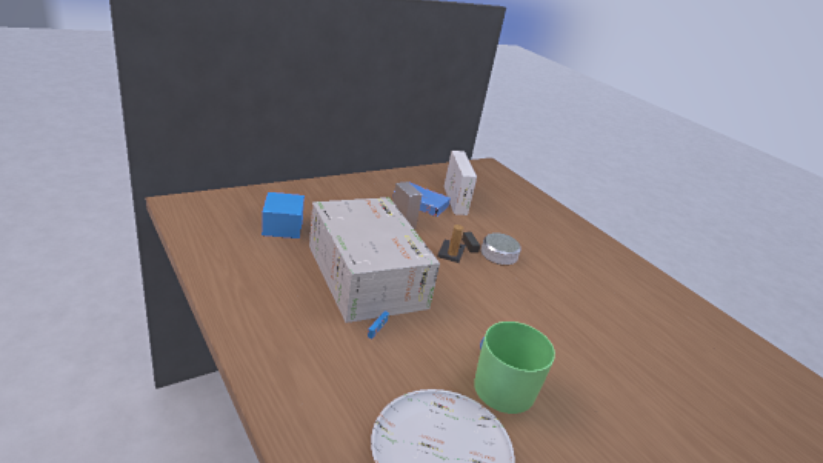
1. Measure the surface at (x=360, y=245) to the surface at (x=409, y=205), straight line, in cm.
27 cm
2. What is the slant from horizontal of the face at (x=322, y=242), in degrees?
90°
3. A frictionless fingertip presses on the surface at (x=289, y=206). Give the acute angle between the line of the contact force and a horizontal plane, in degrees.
88°
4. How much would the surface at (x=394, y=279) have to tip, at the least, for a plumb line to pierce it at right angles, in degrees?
90°
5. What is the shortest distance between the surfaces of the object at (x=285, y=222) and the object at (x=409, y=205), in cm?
20 cm
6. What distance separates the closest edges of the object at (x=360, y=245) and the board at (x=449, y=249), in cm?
9 cm
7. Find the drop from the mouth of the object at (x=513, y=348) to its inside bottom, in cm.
9 cm
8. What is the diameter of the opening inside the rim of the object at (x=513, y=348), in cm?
10 cm
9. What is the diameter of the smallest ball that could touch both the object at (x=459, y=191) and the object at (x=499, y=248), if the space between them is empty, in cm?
13 cm
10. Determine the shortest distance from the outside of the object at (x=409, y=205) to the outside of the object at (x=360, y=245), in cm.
6 cm
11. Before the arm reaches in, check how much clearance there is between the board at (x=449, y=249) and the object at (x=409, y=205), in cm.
8 cm
